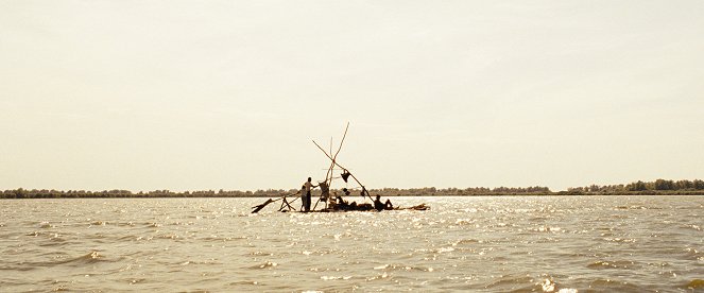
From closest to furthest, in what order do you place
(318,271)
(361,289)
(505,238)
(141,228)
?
(361,289) < (318,271) < (505,238) < (141,228)

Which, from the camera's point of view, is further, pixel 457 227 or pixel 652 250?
pixel 457 227

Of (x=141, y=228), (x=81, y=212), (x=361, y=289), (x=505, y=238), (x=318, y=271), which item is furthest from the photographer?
(x=81, y=212)

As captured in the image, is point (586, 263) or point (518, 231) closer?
point (586, 263)

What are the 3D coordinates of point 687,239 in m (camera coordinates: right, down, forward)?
(11.57, 3.20, 20.58)

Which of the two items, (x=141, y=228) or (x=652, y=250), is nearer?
(x=652, y=250)

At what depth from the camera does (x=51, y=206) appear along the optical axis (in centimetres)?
7388

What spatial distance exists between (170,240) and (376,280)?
1218 cm

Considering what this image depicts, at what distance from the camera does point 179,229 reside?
28281 millimetres

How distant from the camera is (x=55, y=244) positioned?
20.3 m

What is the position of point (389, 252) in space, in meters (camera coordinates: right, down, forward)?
(1.10, 3.13, 17.67)

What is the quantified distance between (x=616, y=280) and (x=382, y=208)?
39.5 metres

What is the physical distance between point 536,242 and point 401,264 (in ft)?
24.3

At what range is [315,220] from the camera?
1467 inches

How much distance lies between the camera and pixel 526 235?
23312 mm

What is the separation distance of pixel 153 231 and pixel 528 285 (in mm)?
19460

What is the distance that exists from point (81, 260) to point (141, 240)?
6369 millimetres

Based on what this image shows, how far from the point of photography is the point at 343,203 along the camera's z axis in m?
49.4

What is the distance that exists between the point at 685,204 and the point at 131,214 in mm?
55536

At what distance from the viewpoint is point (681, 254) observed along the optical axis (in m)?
16.3

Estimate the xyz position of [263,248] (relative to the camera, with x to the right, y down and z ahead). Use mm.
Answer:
(-2785, 3238, 18859)

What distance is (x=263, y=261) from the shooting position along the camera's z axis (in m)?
15.6

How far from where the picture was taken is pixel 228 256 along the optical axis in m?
16.8
